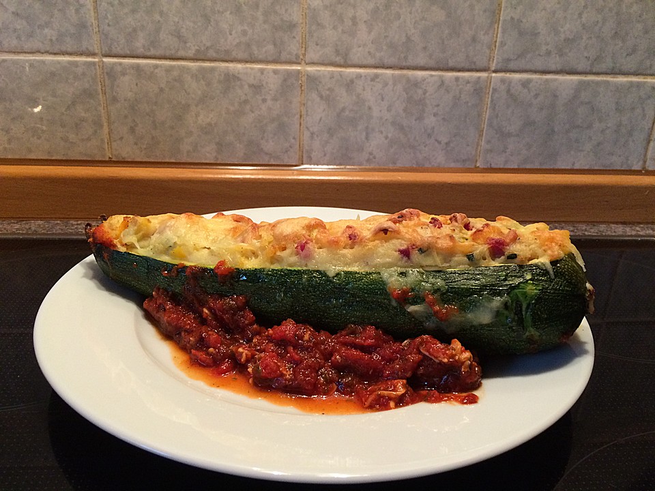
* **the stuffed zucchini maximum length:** 9.7 in
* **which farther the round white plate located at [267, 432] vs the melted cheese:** the melted cheese
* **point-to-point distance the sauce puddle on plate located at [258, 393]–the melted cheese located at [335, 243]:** 3.2 in
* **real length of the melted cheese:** 9.4 in
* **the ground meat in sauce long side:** 6.4 in
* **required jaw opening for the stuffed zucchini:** 2.0 in
